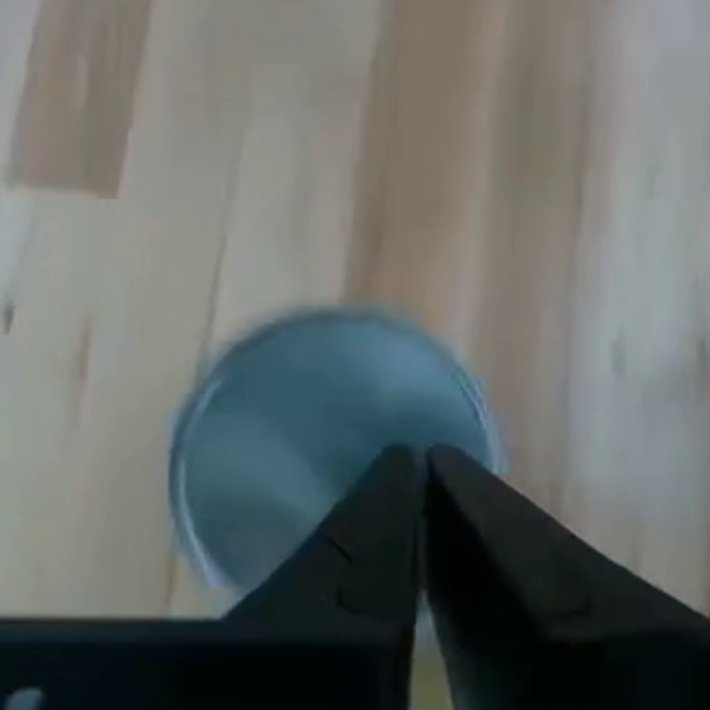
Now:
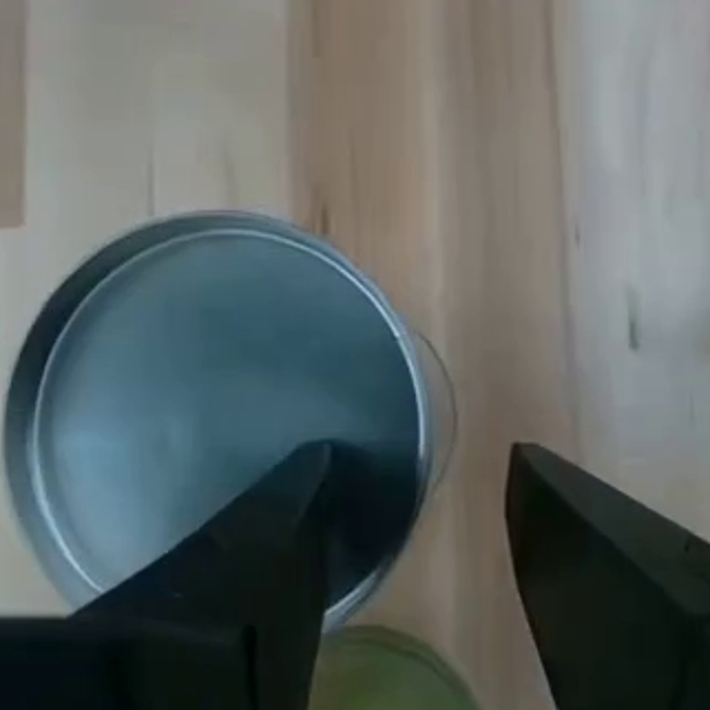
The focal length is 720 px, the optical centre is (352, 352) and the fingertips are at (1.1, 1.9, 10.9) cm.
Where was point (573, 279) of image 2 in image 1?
[576, 326]
